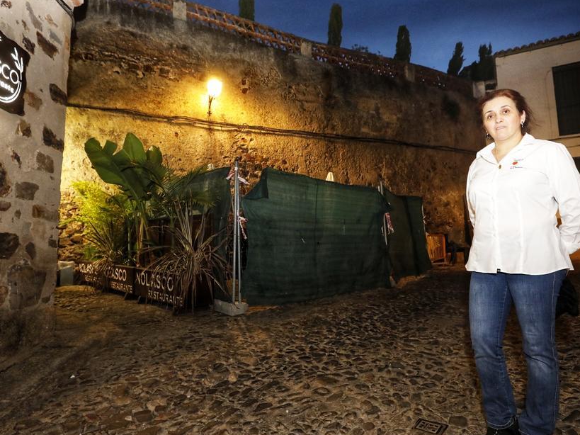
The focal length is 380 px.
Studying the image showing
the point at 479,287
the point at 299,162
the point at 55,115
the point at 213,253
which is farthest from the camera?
the point at 299,162

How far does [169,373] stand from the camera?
9.08 feet

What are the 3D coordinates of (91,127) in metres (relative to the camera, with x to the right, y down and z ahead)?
(-4.34, -1.95, 8.03)

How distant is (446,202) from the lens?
13012mm

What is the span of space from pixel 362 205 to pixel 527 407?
4.73m

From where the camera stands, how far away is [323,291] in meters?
5.56

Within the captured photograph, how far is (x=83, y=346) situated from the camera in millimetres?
3328

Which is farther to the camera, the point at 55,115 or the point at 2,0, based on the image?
the point at 55,115

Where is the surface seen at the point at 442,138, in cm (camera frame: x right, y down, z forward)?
(523, -273, 1312)

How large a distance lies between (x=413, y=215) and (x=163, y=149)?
5.90m

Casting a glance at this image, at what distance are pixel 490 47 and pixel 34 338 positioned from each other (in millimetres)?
31899

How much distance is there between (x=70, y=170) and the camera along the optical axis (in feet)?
25.2

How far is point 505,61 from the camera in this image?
1232 cm

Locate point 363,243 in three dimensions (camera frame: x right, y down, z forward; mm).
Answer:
(1211, 425, 6267)

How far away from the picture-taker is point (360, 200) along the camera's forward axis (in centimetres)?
622

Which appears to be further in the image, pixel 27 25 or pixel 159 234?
pixel 159 234

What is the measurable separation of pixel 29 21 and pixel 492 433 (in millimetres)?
4325

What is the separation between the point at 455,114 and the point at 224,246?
1151cm

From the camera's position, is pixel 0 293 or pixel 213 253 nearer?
pixel 0 293

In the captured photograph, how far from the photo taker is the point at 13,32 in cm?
293

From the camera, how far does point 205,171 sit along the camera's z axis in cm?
537

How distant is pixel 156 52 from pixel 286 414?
9.04m

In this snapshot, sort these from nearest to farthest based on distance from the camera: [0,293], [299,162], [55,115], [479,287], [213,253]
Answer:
[479,287] < [0,293] < [55,115] < [213,253] < [299,162]
